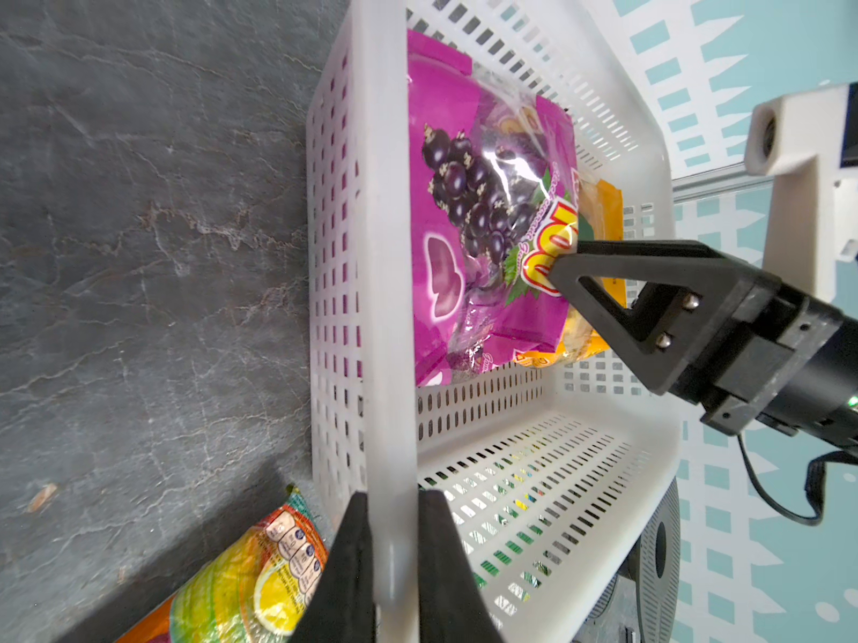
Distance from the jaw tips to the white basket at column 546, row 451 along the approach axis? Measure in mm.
That'd be 134mm.
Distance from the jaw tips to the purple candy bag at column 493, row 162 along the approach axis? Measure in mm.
That'd be 111mm.
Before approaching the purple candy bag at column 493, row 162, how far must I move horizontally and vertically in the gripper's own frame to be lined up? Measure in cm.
Move the gripper 4cm right and 7cm up.
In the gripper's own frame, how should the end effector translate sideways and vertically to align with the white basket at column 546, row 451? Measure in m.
Go 0.12m right and 0.12m down.
